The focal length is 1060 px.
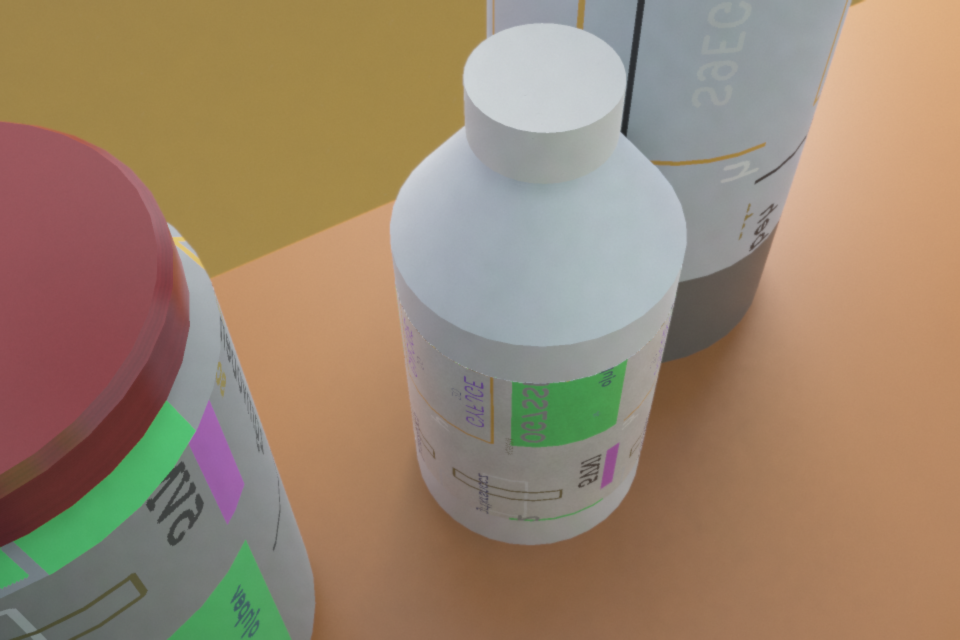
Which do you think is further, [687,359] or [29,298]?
[687,359]

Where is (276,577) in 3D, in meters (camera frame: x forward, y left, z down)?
(0.228, 0.044, 0.055)

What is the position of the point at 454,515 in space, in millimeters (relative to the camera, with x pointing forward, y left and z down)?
(289, 7, 53)

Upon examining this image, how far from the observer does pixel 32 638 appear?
0.545 ft

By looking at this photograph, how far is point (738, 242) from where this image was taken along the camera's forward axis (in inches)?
11.18

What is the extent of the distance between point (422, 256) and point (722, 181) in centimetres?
8.5

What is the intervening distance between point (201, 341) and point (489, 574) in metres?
0.133

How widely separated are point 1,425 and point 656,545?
0.186 metres

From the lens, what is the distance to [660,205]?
0.718 ft

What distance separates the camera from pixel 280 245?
5.069 feet

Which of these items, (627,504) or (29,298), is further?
(627,504)

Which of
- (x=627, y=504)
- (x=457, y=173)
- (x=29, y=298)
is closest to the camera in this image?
(x=29, y=298)

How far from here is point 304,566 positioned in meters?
0.259

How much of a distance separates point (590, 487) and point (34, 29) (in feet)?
6.069

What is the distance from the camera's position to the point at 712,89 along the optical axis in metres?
0.233

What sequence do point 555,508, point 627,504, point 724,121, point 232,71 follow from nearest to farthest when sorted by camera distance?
1. point 724,121
2. point 555,508
3. point 627,504
4. point 232,71

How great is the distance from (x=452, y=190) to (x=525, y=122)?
0.028 m

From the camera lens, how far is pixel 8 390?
0.494 ft

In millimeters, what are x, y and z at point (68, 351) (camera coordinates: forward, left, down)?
(154, 60, 5)

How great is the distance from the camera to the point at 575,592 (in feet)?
0.915

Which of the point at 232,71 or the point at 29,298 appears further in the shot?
the point at 232,71

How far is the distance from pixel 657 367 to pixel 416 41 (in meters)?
1.641

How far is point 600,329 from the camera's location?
0.692ft
